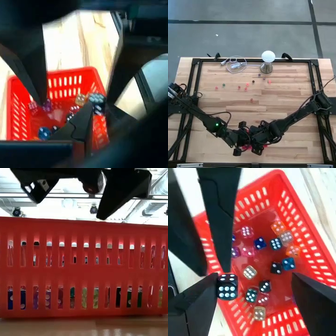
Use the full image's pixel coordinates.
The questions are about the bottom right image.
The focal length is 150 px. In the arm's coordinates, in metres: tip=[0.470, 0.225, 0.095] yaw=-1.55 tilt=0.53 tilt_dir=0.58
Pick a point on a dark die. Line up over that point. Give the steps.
Dark die: pixel (227, 286)
Where the gripper would land: (270, 272)
Offset right in the picture: about -0.016 m
Offset up in the picture: about -0.005 m
Picture right, in the arm's axes = (cos(yaw), sin(yaw)) = (cos(-1.55), sin(-1.55)) = (0.021, -1.000)
Picture up, in the arm's axes = (-sin(yaw), cos(yaw)) = (1.000, 0.021)
Move = offset right * picture right + offset up * picture up = -0.016 * (0.021, -1.000) + (-0.005) * (1.000, 0.021) = (-0.005, 0.016) m
Target = tip + move = (0.470, 0.225) + (-0.005, 0.016) = (0.465, 0.241) m
Distance to move = sqrt((-0.005)^2 + 0.016^2) = 0.017 m
Lined up before the move (within 0.02 m)? 0.017 < 0.02, so yes
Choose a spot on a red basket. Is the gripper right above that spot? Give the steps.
Red basket: pixel (310, 242)
Where the gripper would land: (270, 272)
Offset right in the picture: about 0.043 m
Offset up in the picture: about 0.031 m
Picture right, in the arm's axes = (cos(yaw), sin(yaw)) = (cos(-1.55), sin(-1.55)) = (0.021, -1.000)
Picture up, in the arm's axes = (-sin(yaw), cos(yaw)) = (1.000, 0.021)
Move = offset right * picture right + offset up * picture up = 0.043 * (0.021, -1.000) + 0.031 * (1.000, 0.021) = (0.032, -0.042) m
Target = tip + move = (0.470, 0.225) + (0.032, -0.042) = (0.502, 0.183) m
Distance to move = sqrt(0.032^2 + (-0.042)^2) = 0.053 m
Lined up (within 0.02 m)? 0.053 >= 0.02, so no
